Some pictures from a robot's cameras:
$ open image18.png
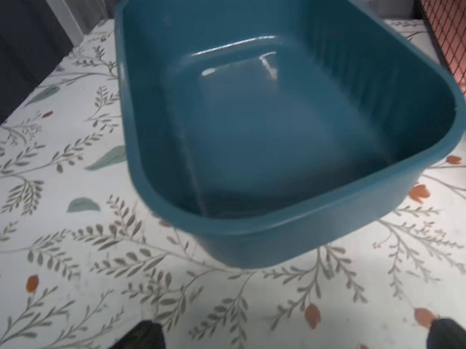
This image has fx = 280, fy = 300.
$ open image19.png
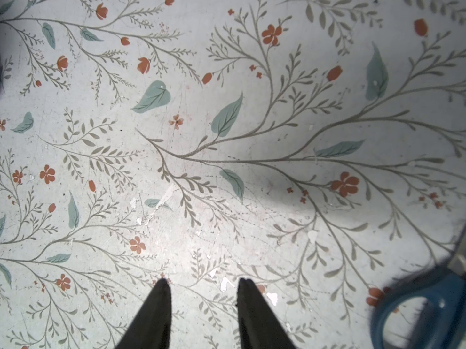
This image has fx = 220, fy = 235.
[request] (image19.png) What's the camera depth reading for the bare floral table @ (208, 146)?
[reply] 0.162 m.
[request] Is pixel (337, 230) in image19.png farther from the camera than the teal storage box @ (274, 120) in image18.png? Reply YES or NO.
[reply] NO.
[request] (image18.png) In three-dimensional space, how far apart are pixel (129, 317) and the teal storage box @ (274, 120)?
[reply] 0.155 m.
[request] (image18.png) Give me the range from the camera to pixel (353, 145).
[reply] 0.194 m.
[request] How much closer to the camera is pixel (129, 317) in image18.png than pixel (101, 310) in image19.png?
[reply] 0.028 m.
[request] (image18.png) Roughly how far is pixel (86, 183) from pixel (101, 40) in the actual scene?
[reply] 0.204 m.
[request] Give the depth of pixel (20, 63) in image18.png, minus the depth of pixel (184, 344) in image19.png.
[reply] 0.178 m.
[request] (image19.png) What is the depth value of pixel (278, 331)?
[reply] 0.067 m.
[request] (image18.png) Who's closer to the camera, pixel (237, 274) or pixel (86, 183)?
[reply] Pixel (237, 274).
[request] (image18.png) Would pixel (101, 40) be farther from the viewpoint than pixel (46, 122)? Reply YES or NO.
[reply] YES.
